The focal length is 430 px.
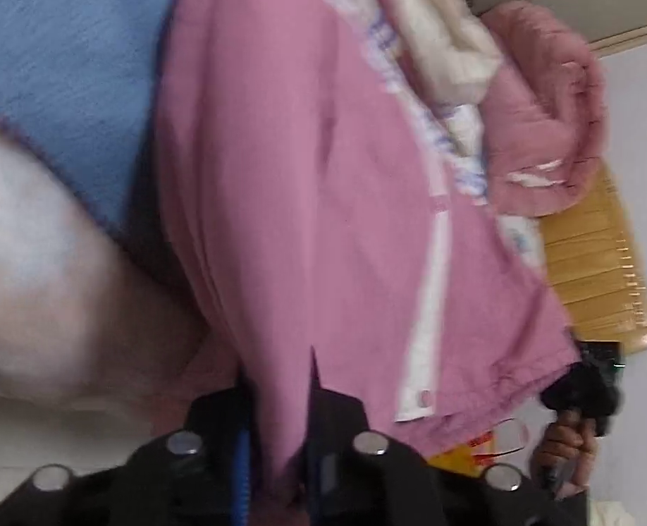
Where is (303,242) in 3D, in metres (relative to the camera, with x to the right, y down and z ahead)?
(-0.005, -0.005, 0.098)

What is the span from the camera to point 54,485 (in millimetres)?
61

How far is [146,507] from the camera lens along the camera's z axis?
60 millimetres

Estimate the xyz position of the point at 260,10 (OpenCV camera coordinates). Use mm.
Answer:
(-16, -69, 104)

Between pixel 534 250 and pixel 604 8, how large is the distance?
1058 mm

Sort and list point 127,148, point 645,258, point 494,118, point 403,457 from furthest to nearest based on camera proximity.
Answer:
point 645,258, point 494,118, point 127,148, point 403,457

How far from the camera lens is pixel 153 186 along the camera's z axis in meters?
0.11

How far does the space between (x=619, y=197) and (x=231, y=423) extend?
170.3cm

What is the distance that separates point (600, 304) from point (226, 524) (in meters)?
1.52

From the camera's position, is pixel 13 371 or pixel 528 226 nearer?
pixel 13 371

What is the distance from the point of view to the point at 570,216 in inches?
53.67

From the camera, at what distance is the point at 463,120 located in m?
0.51

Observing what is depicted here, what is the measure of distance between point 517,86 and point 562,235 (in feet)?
1.91

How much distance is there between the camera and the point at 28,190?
77 mm

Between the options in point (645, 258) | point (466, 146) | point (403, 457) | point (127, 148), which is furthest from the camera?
point (645, 258)

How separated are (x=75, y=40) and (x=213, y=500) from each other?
104 mm

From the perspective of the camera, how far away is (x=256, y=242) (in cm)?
9.2

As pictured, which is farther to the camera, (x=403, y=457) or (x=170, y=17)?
(x=170, y=17)

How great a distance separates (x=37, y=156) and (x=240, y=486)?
0.08m

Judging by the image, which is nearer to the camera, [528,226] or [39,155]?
[39,155]

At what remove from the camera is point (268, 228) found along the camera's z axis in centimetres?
9.4

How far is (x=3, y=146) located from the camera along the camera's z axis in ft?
0.23

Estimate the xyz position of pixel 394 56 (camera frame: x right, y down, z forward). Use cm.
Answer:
(7.2, -19.6, 38.0)
